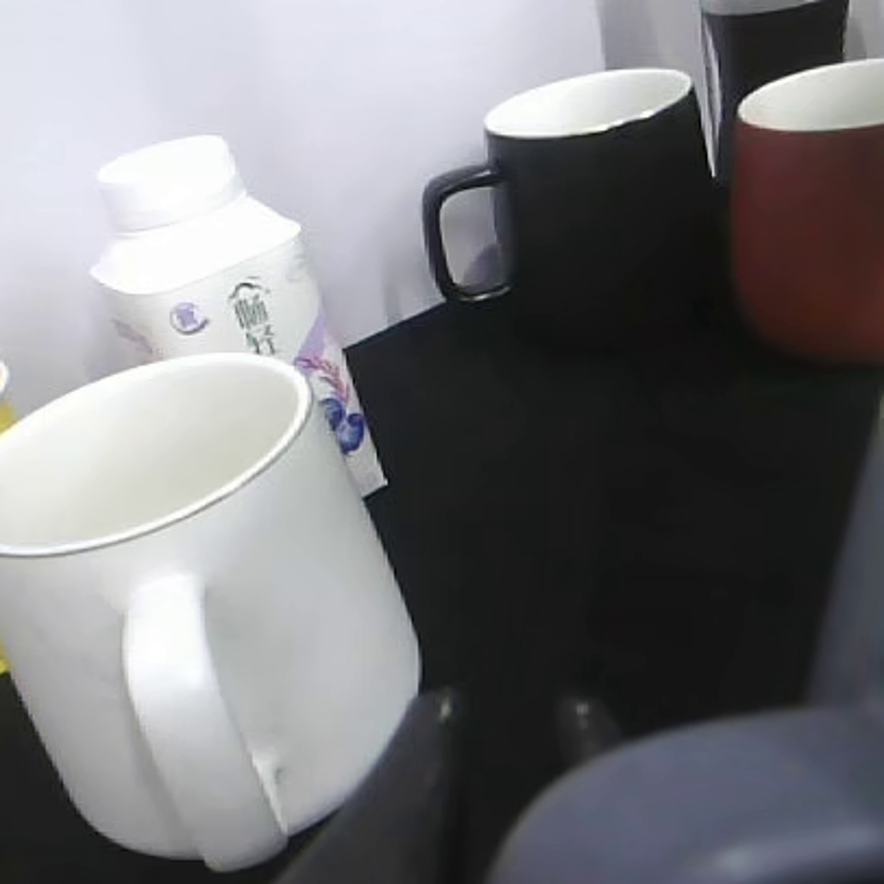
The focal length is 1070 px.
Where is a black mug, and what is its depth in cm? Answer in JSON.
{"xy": [604, 183], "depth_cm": 38.5}
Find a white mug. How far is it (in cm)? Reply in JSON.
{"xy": [181, 591], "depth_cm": 20.1}
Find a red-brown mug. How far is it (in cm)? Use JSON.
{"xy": [865, 197], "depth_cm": 33.5}
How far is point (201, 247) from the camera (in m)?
0.308
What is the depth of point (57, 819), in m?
0.261
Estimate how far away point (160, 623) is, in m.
0.193
